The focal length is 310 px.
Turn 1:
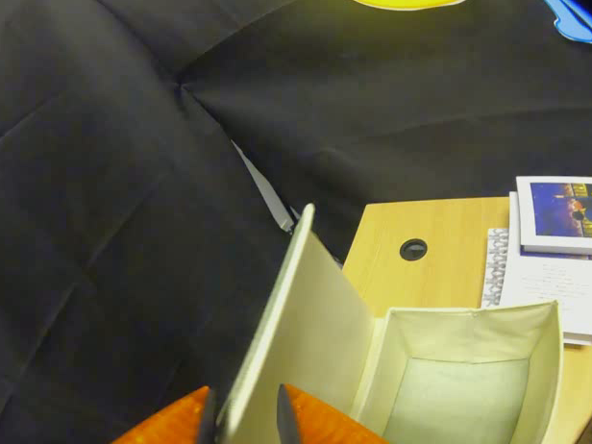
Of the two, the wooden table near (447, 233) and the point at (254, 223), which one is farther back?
I think the point at (254, 223).
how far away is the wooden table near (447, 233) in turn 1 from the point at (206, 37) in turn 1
About 70 centimeters.
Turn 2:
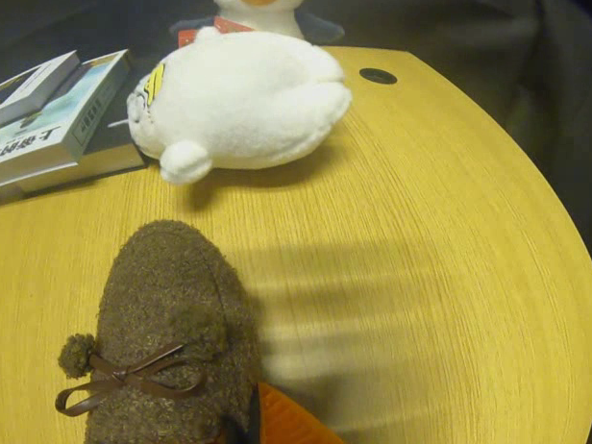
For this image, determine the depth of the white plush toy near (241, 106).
21 centimeters.
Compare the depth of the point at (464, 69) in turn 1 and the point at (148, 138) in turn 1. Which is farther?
The point at (148, 138) in turn 1.
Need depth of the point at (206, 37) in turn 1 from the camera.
The depth is 58 centimeters.
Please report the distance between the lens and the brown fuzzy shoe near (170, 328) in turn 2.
Roughly 11 centimeters.
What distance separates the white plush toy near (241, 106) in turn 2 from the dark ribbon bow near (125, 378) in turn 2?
Around 20 centimeters, point to point.
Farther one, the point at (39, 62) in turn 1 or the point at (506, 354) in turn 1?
Looks like the point at (39, 62) in turn 1.
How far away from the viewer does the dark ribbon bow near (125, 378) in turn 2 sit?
Maybe 9 centimeters.
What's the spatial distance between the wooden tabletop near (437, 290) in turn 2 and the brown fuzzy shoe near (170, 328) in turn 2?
Just about 20 centimeters.
